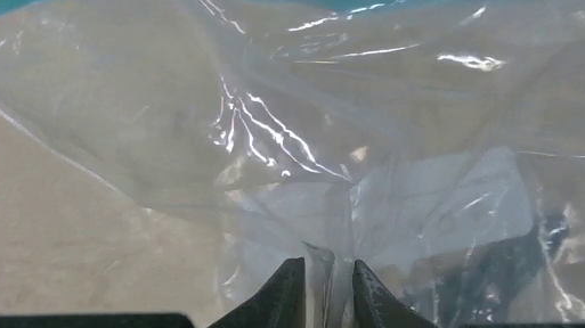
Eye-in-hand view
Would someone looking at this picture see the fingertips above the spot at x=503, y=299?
Yes
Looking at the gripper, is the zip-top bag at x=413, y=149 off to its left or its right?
Right
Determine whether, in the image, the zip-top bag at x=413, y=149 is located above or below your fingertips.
Above
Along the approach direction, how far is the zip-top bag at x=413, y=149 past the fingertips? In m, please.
Approximately 0.086 m
